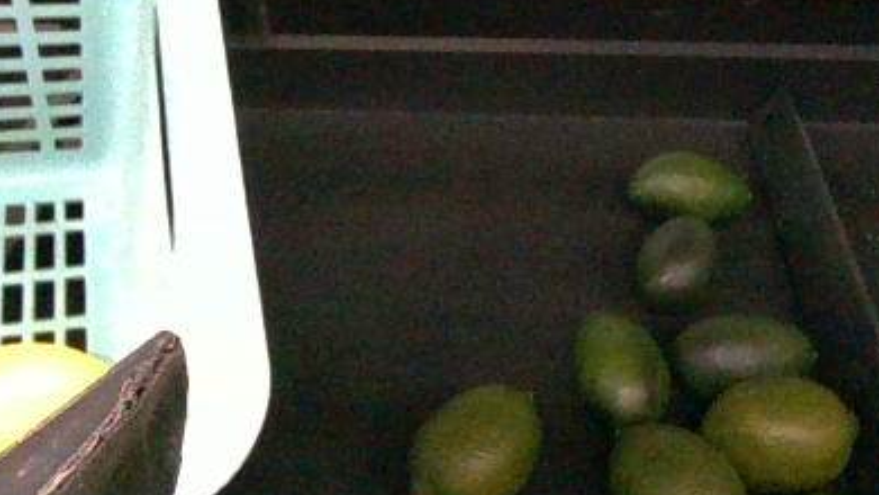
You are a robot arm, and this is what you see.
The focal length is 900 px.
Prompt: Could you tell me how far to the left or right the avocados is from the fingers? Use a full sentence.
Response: Laterally, the avocados lies away from the gripper tips by 98 mm to the right.

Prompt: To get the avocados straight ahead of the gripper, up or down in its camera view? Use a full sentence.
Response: For the jaws to point directly at the avocados, the camera frame direction is down.

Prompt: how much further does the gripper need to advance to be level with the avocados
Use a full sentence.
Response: In the gripper's forward direction, the gap from the tips to the avocados measures 250 mm.

